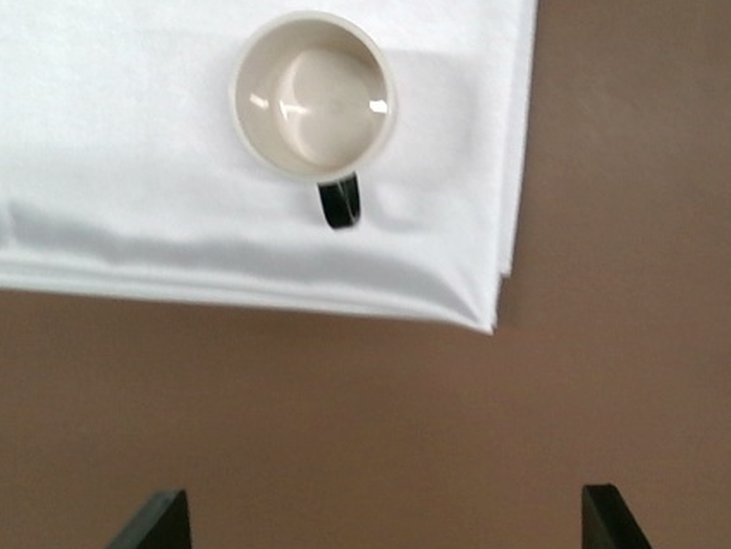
- what's the forward distance to the mug at pixel (313, 100) from the fingertips along the approach axis
Give it in centimetres.
- 31.4 cm
- Left or right: which way must the jaws travel to line up with the mug at pixel (313, 100)?
- left
- In the wrist image, what vertical offset does the mug at pixel (313, 100) have from the end effector's pointing axis in centimetres?
- 13.0 cm up
